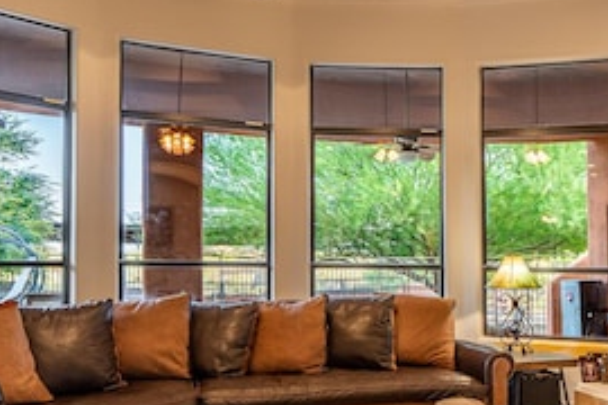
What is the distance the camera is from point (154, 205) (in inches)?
203

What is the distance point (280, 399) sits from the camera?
365 cm

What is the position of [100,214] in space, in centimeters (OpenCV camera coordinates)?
(-134, 12, 495)

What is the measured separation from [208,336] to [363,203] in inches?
69.2

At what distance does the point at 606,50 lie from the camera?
15.1ft

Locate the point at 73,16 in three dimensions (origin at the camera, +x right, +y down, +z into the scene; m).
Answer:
(-1.45, -1.20, 5.03)

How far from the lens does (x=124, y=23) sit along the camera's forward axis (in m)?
5.18

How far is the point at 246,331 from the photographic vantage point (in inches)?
164

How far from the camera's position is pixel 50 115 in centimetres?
501

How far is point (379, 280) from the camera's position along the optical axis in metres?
5.16

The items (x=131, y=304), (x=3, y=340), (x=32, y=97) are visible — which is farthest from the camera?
(x=32, y=97)

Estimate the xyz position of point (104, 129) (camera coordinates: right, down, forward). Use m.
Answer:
(-1.31, -0.47, 5.06)

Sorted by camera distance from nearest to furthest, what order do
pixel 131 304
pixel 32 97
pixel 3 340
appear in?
pixel 3 340
pixel 131 304
pixel 32 97

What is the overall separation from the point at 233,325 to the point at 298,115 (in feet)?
6.27

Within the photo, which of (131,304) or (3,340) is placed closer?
(3,340)

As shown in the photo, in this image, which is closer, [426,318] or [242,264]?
[426,318]

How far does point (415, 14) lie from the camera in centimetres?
526

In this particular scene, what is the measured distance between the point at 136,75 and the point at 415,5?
2151 mm

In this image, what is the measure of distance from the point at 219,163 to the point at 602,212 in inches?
117

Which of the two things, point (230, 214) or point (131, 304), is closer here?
point (131, 304)

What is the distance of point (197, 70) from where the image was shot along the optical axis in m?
5.37

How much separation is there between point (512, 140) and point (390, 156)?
991mm

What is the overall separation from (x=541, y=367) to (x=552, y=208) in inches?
55.0
